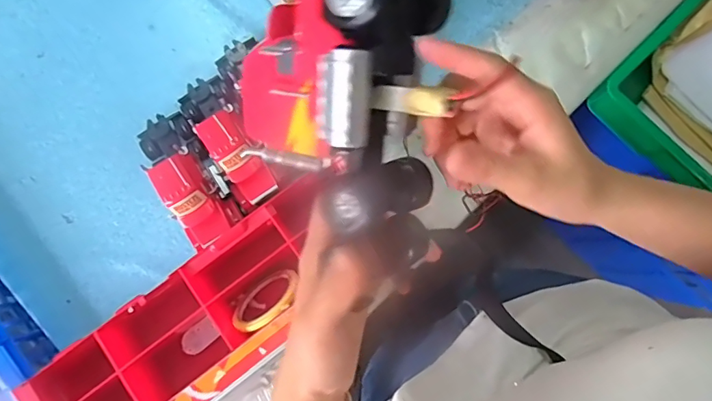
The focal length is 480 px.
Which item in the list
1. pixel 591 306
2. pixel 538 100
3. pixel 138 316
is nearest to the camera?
pixel 538 100

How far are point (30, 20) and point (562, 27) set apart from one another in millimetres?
816

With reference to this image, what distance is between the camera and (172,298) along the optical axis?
0.640 metres

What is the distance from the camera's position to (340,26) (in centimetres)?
22.9

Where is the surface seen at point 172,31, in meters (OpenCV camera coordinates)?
(-0.283, -0.263, 0.733)

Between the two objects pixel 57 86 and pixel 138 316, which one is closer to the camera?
pixel 138 316

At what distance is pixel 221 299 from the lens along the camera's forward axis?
26.04 inches

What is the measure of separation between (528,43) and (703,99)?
0.352 metres

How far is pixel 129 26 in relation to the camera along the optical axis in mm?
734

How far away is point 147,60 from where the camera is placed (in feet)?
2.371

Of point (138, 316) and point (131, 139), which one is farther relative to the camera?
point (131, 139)

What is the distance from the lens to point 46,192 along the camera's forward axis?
0.697 metres

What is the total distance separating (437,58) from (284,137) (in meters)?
0.097

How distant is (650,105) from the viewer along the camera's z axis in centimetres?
71.1

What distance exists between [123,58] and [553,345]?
69.3 centimetres

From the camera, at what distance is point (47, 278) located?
2.253 ft

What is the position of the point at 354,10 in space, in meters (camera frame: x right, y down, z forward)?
(-0.001, -0.090, 0.222)

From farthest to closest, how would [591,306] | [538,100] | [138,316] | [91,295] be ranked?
[91,295] > [138,316] > [591,306] > [538,100]

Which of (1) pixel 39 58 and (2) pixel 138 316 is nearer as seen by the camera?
(2) pixel 138 316

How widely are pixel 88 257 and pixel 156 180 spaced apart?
196 millimetres

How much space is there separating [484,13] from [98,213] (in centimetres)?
64.3

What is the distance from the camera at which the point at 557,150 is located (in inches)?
10.36

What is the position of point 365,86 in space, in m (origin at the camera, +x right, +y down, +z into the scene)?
(0.005, -0.059, 0.245)
